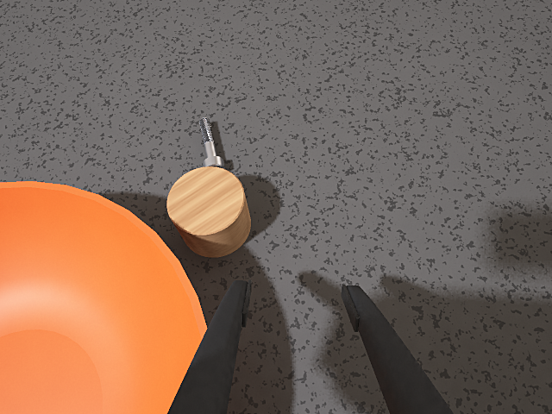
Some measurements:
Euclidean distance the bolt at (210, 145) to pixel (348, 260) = 0.10 m
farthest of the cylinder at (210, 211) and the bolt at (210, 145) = The bolt
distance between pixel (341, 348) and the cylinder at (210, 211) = 0.08 m
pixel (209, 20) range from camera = 0.29 m
